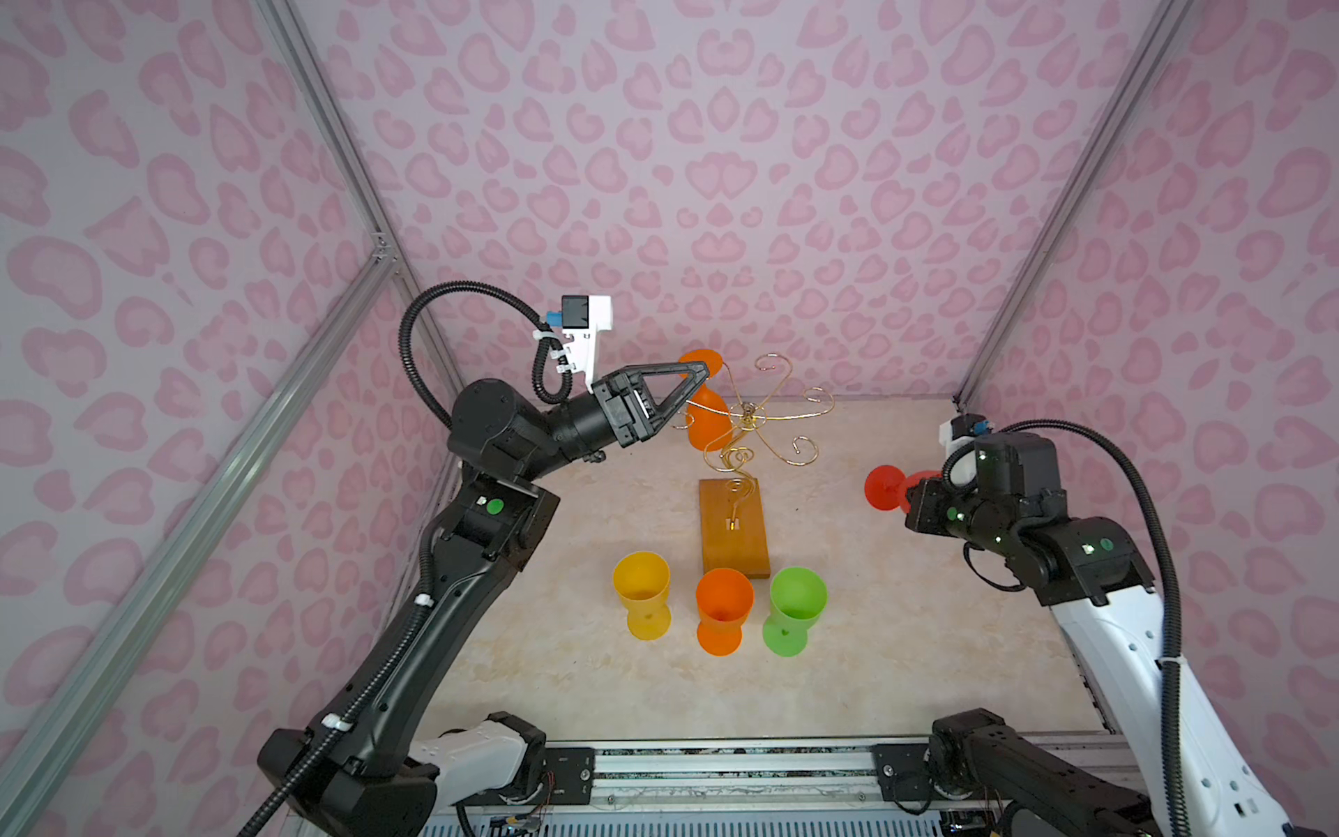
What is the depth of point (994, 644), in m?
0.867
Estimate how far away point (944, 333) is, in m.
1.127
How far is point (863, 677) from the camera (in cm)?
84.2
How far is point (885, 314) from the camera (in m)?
1.093
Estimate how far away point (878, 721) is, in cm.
79.7
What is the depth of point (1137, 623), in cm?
41.6
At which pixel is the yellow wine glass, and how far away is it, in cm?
(642, 580), 83.6 cm
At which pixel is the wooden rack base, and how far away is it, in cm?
(733, 538), 99.0 cm
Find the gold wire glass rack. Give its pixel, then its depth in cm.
(752, 416), 76.8 cm
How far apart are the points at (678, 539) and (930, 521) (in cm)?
50.1
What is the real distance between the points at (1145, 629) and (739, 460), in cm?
52.7
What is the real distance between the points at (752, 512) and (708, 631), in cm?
24.8
